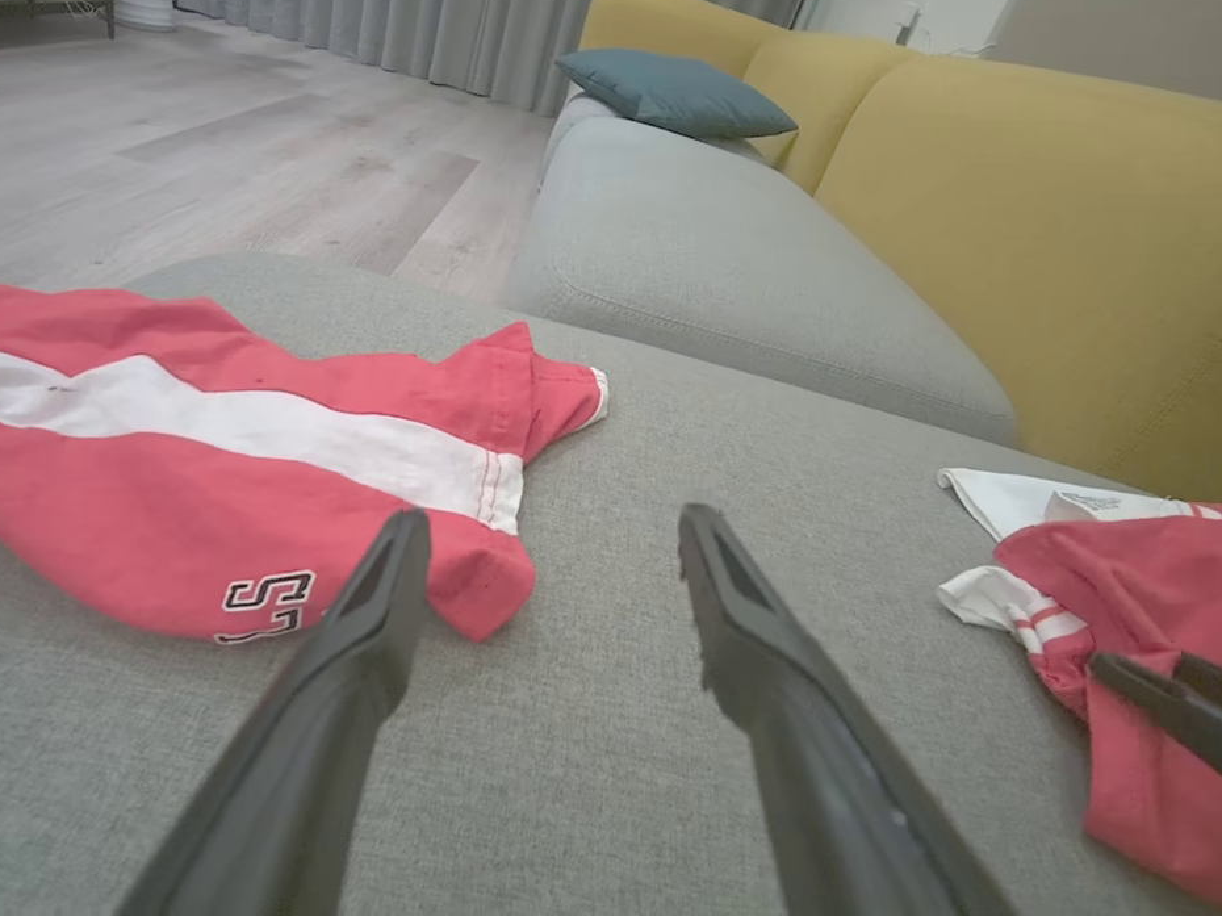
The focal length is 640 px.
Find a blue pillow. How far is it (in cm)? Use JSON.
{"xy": [674, 91], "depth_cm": 152.6}
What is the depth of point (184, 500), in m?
0.20
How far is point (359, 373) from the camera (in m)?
0.28
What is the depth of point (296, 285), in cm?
40.4
